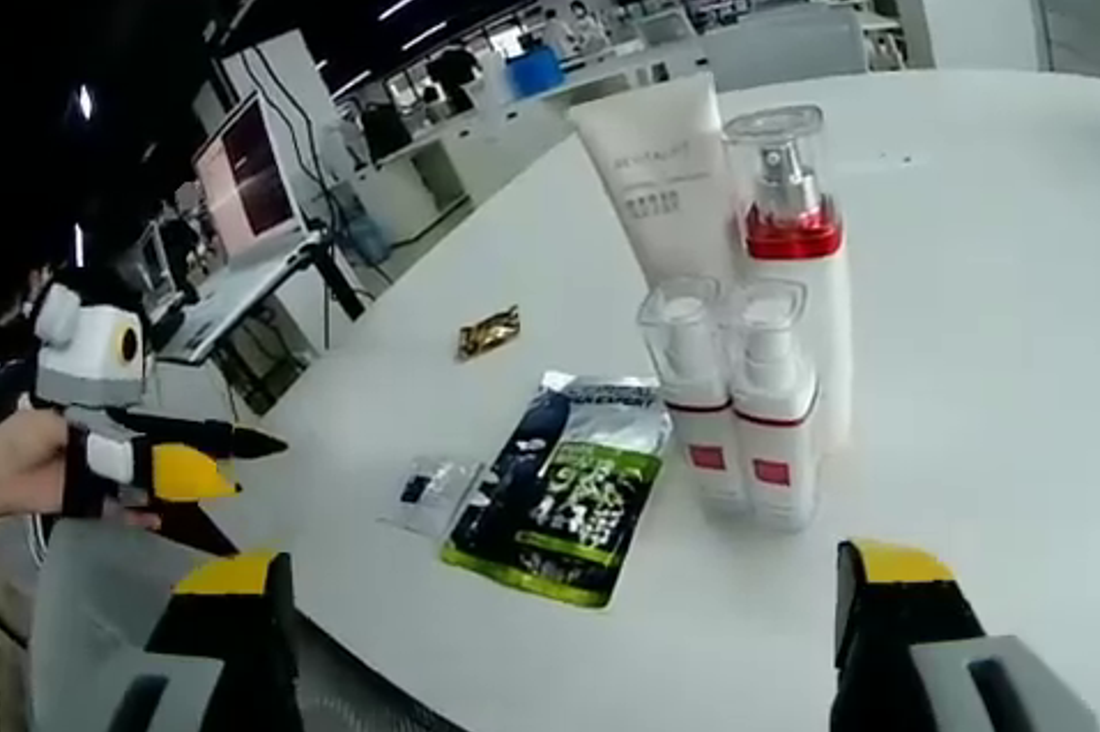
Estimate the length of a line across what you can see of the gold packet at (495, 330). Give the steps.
Physical span ≈ 6.5 cm
Opposite edges: (458, 347), (519, 321)
Apparent span = √((519 − 458)² + (347 − 321)²) = 66 px
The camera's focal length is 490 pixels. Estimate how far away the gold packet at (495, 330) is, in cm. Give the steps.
Distance from the camera = focal length × physical span / apparent span = 490 × 6.5 / 66 = 48.3 cm
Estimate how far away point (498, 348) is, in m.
0.43
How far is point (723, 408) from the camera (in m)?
0.17
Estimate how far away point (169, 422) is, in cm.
24.7
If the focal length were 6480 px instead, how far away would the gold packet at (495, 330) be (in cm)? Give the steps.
Distance from the camera = focal length × physical span / apparent span = 6480 × 6.5 / 66 = 638.2 cm
